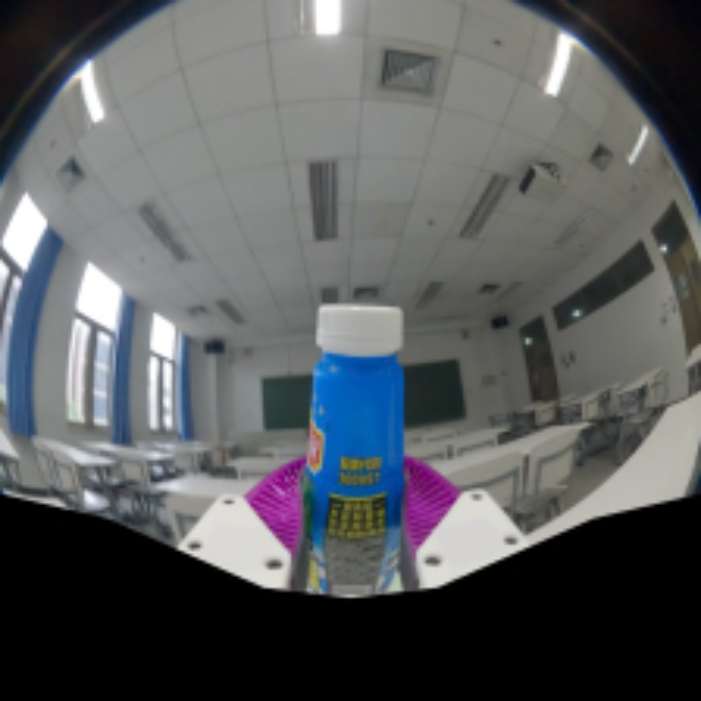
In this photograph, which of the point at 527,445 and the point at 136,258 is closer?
the point at 527,445

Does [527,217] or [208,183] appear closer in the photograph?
[208,183]

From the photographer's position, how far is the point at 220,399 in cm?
584.9

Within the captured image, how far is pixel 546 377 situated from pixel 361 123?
6499mm

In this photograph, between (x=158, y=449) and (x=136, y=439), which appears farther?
(x=136, y=439)

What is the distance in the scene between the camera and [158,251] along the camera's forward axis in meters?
2.556

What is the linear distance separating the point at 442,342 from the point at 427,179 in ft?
17.206

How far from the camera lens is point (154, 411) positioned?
4115 millimetres

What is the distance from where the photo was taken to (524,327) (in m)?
6.165

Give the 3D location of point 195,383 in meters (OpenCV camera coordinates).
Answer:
(-3.558, 0.776, 5.530)

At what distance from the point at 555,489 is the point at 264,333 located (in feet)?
19.438

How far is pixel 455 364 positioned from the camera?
689.3 cm

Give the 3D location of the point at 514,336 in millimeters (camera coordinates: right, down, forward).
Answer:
(4533, -362, 6617)

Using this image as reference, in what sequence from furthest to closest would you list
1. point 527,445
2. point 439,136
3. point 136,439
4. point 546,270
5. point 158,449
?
point 546,270, point 136,439, point 158,449, point 439,136, point 527,445

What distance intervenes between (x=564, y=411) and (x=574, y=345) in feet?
6.886

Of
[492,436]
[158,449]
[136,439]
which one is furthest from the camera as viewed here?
[136,439]

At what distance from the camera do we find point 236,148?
1.622 meters

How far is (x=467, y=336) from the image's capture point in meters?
7.148

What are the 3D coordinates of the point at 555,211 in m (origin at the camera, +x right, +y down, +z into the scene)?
(2.818, -1.905, 2.566)

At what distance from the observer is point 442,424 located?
20.928 feet

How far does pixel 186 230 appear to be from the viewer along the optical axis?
2.394 meters

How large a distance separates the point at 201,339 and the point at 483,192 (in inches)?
241.12

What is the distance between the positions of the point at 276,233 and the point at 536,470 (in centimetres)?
324.7
